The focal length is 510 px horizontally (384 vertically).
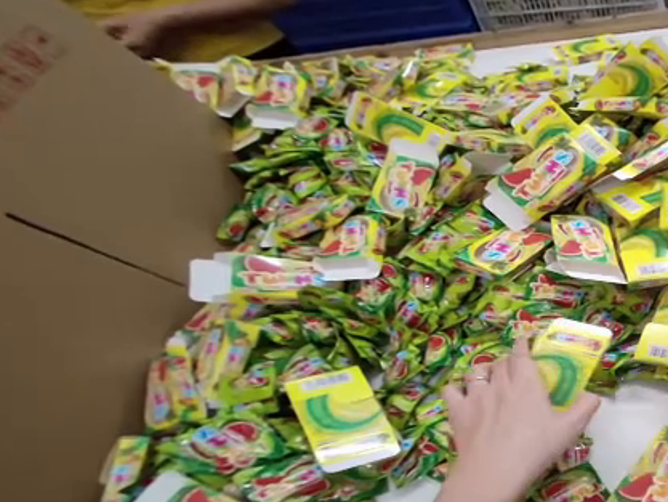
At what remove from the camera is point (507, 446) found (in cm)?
31.9

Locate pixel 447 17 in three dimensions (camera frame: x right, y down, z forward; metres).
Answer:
(0.298, -0.875, 1.721)

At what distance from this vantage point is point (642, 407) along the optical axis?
0.390m

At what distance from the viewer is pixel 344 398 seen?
50.4 cm

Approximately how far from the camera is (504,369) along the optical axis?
37.9 centimetres

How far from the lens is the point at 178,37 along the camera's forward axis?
139.2 centimetres

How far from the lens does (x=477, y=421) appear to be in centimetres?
34.8

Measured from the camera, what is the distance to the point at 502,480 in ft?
1.008

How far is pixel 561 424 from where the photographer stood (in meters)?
0.324

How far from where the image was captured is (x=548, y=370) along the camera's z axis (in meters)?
0.385
